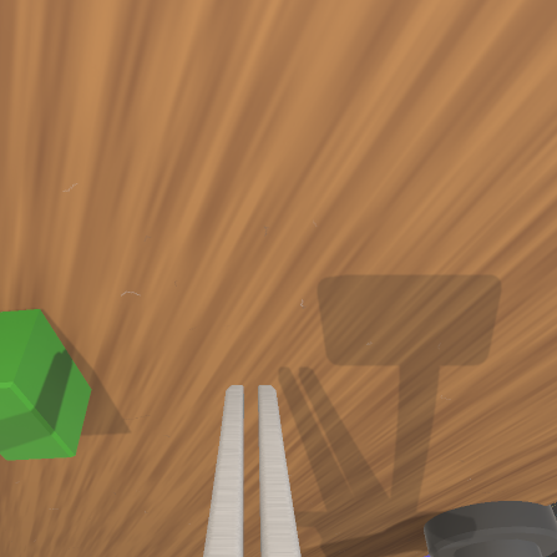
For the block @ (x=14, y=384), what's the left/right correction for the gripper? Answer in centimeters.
8.0 centimeters left, more or less.
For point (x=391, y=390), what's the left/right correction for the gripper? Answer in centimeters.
6.6 centimeters right, more or less.
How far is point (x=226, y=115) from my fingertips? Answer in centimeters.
7.6 centimeters.
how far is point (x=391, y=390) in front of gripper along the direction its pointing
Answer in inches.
Around 2.0 inches forward.
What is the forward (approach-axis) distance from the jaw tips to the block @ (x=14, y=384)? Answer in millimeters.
Close to 15 millimeters.
